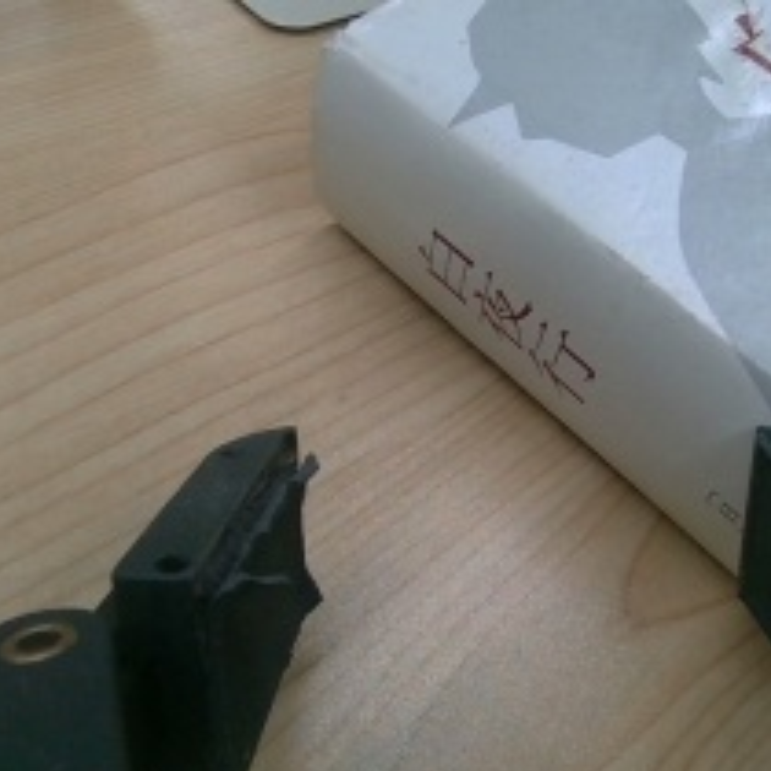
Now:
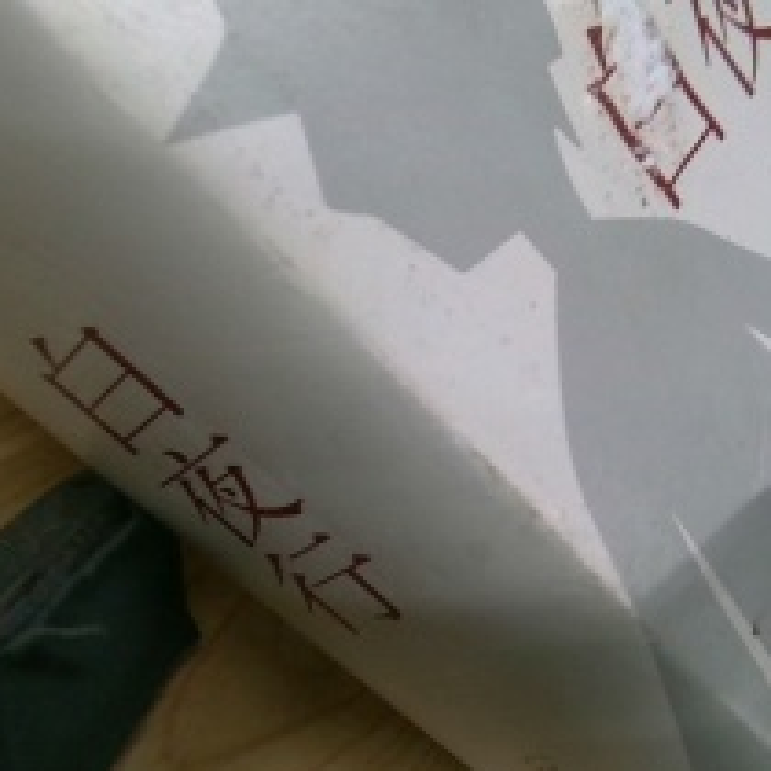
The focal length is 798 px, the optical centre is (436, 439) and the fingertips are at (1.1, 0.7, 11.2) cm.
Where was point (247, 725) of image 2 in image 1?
[689, 595]
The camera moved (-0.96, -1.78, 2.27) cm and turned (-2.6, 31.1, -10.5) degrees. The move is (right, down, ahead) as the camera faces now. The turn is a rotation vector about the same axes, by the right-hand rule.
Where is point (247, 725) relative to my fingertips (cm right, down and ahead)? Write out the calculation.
Match in image 1: (689, 595)
Lens distortion: small
Corrected for the turn = (689, 595) rotated by (2.6, -31.1, 10.5) degrees = (217, 558)
Parallax in y = 558 - 725 = -167 px
Pixels from centre = 558 - 439 = 119 px
Depth = (focal length * move down - pixels from centre * move ahead) / parallax = (798 * (-1.78) - 119 * 2.27) / (-167) = (-1420.44 - 270.13) / (-167) = -1690.57 / (-167) = 10.1 cm
Right of the camera = (x - centre x) * depth / focal length = (247 - 436) * 10.1 / 798 = -2.4 cm
Down from the camera = (y - centre y) * depth / focal length = (725 - 439) * 10.1 / 798 = 3.6 cm
Offset = (right, down, depth) - fingertips = (-2.4, 3.6, 10.1) - (1.1, 0.7, 11.2) = (-3.5, 2.9, -1.1) cm
Between the fingers? no
